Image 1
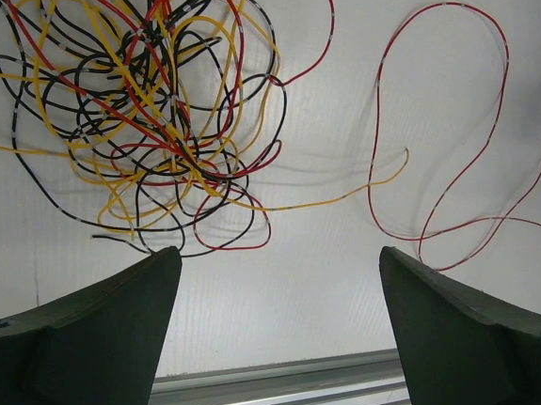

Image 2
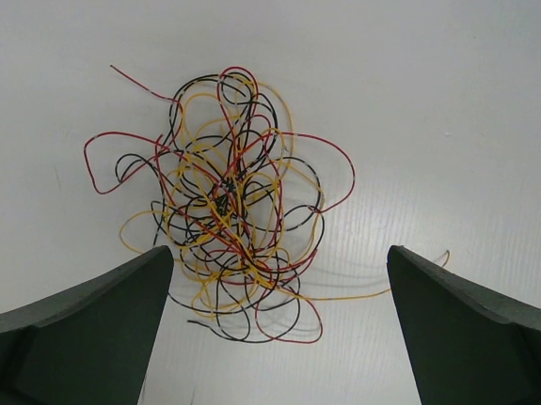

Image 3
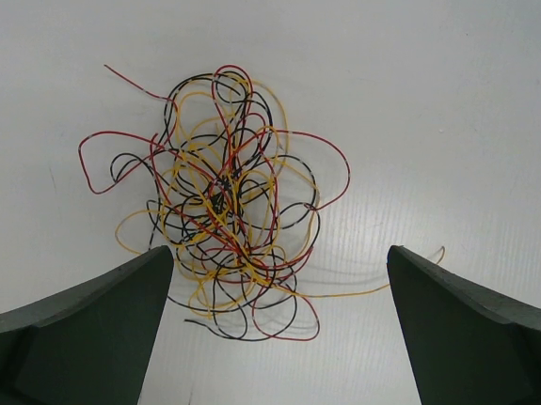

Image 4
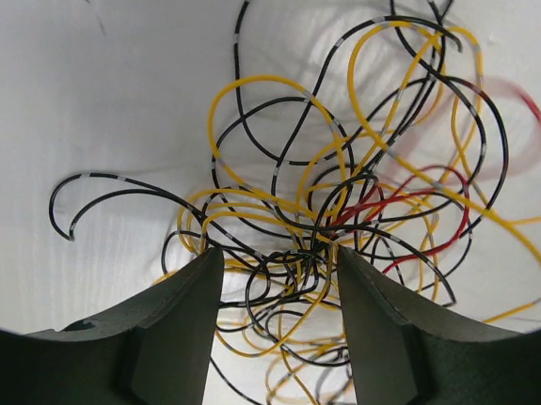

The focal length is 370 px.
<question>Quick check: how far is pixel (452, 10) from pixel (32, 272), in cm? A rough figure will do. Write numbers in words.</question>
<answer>Nineteen centimetres.</answer>
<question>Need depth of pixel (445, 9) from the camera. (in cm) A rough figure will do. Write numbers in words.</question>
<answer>Twelve centimetres.</answer>
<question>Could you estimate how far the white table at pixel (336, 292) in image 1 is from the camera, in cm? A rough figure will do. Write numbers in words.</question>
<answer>Thirty centimetres.</answer>
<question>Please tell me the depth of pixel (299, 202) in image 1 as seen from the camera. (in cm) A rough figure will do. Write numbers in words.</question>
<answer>Twenty-six centimetres.</answer>
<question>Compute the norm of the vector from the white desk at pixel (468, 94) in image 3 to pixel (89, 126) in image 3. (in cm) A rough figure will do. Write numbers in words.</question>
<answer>Thirty-one centimetres.</answer>
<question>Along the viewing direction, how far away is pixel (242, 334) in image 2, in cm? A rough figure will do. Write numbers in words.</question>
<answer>Thirty centimetres.</answer>
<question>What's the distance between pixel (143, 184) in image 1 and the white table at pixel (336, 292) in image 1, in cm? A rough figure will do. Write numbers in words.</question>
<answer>Eighteen centimetres.</answer>
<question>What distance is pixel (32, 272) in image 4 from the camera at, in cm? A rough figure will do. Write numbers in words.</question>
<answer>Sixteen centimetres.</answer>
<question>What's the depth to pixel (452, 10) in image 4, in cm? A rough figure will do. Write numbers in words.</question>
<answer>Twelve centimetres.</answer>
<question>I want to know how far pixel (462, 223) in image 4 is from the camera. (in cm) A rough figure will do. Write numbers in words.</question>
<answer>Eighteen centimetres.</answer>
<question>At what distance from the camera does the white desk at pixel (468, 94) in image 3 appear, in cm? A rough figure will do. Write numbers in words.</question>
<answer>Thirty centimetres.</answer>
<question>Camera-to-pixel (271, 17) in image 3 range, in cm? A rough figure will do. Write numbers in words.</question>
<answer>Thirty centimetres.</answer>
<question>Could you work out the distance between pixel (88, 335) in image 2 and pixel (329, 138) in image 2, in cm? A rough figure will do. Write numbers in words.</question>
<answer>Twenty-five centimetres.</answer>
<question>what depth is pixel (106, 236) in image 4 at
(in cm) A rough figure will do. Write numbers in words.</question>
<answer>Sixteen centimetres.</answer>
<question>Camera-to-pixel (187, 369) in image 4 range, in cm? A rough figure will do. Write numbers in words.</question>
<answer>Nine centimetres.</answer>
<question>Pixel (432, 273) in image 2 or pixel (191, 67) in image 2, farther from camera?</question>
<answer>Pixel (191, 67) in image 2.</answer>
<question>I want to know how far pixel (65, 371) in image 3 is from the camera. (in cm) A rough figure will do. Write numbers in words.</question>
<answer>Eight centimetres.</answer>
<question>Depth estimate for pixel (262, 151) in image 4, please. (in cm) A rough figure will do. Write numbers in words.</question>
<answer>Fourteen centimetres.</answer>
